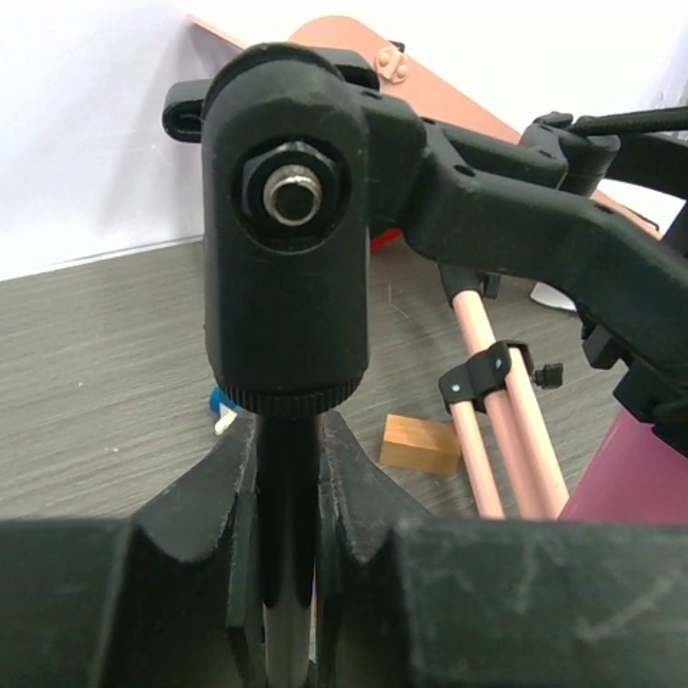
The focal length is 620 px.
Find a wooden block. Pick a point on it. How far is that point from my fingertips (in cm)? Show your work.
Where the fingertips would meet: pixel (287, 422), depth ≈ 14.9 cm
Wooden block: pixel (417, 440), depth ≈ 40.3 cm
Forward = object depth - fingertip depth = 40.3 - 14.9 = 25.4 cm
Right of the fingertips ≈ 8.0 cm
Down from the fingertips ≈ 4.3 cm
Straight-line distance = sqrt(forward^2 + right^2 + down^2) = sqrt(25.4^2 + 8.0^2 + 4.3^2) = 27.0 cm
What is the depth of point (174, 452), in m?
0.42
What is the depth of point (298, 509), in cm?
8.6
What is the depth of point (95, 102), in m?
0.53
